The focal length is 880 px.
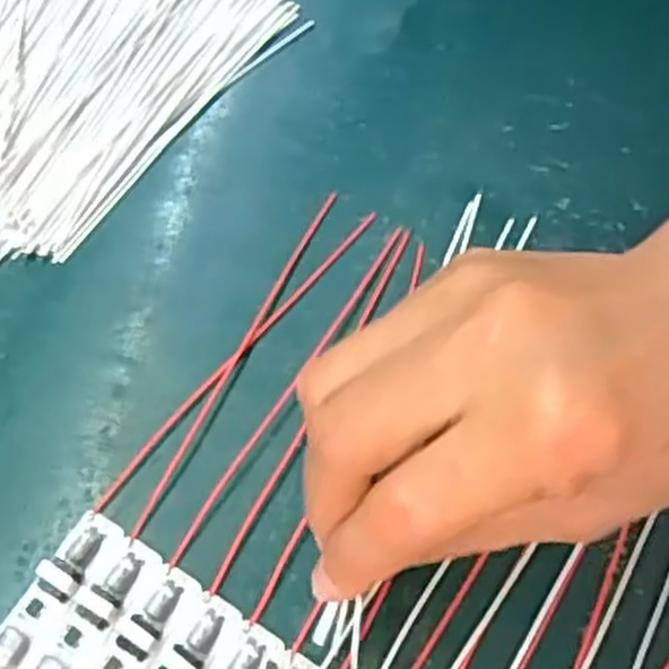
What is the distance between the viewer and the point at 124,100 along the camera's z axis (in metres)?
0.325

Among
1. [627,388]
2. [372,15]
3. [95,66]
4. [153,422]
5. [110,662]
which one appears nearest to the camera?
[627,388]

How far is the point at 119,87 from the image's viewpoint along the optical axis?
32.5 cm

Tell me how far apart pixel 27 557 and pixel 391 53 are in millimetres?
231

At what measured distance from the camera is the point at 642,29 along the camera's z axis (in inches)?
14.31

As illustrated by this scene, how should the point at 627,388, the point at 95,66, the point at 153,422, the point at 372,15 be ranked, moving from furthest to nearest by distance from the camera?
the point at 372,15, the point at 95,66, the point at 153,422, the point at 627,388

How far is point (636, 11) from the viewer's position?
36.7 centimetres

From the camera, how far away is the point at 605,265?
22.4 centimetres

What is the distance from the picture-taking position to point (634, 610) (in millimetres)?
272

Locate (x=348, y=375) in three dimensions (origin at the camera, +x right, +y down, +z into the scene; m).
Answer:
(0.003, 0.010, 0.221)

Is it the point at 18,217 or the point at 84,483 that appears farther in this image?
the point at 18,217

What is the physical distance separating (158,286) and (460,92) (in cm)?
13.9

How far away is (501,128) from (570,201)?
0.128 feet

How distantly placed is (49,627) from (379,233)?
0.172 m

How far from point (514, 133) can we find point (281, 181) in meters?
0.089

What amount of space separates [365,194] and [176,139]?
0.074 m

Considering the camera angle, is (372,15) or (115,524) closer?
(115,524)

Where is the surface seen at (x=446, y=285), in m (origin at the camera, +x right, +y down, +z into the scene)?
(0.027, -0.012, 0.220)

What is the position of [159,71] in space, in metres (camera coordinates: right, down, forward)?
(-0.067, -0.101, 0.331)

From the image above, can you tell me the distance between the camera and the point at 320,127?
13.19 inches

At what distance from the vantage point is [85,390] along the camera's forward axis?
29.0 centimetres

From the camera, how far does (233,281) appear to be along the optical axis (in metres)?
0.309

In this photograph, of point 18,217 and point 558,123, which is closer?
point 18,217
